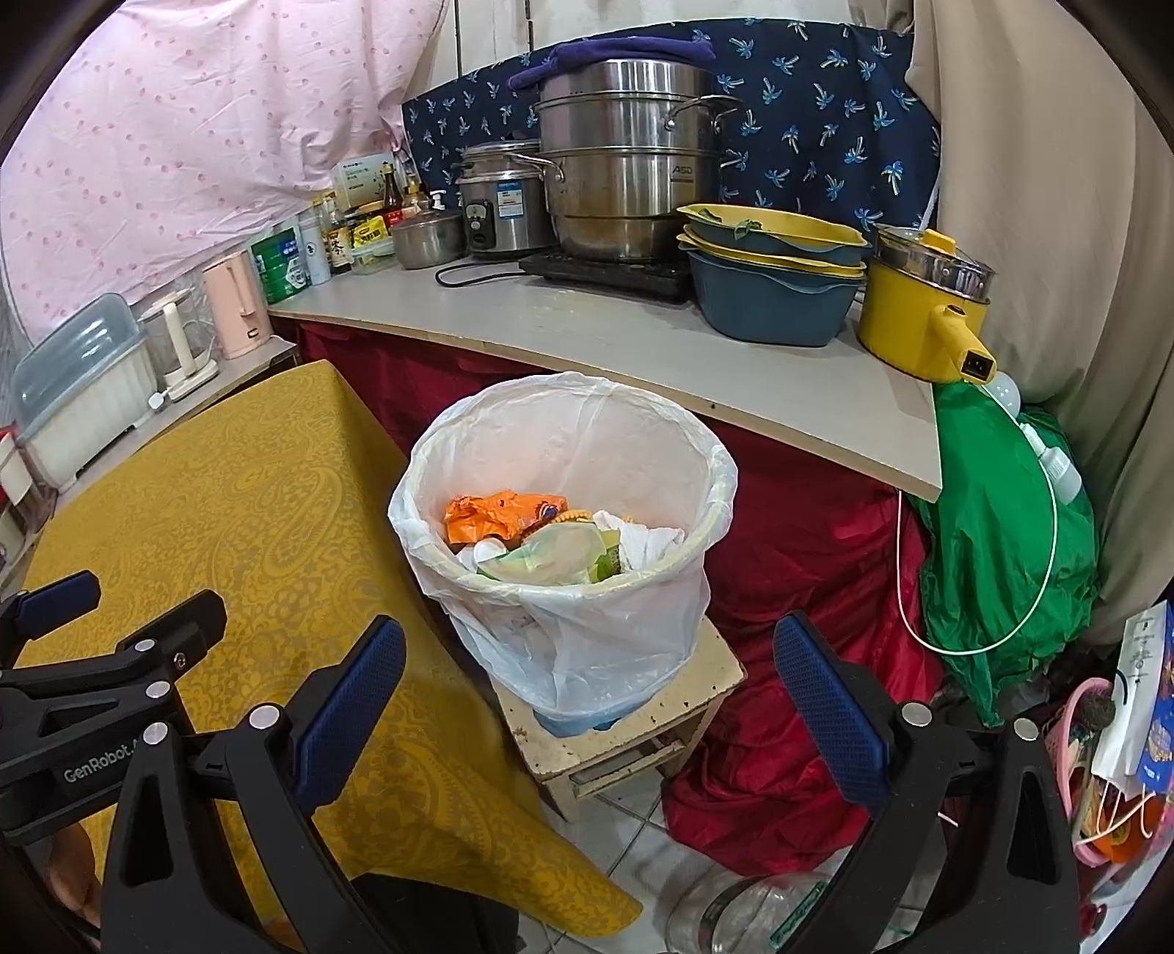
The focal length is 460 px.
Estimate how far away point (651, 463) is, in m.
0.439
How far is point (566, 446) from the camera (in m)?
0.465
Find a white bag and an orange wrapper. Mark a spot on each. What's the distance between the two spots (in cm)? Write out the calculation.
White bag: at (593, 650), depth: about 28.0 cm
Orange wrapper: at (503, 514), depth: about 34.5 cm
Gap across the image: about 10.8 cm
Depth gap = 34.5 - 28.0 = 6.5 cm
Distance = sqrt(gap across the image^2 + depth gap^2) = sqrt(10.8^2 + 6.5^2) = 12.6 cm
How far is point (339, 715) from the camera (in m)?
0.073
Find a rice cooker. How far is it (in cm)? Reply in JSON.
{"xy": [503, 197], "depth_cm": 72.7}
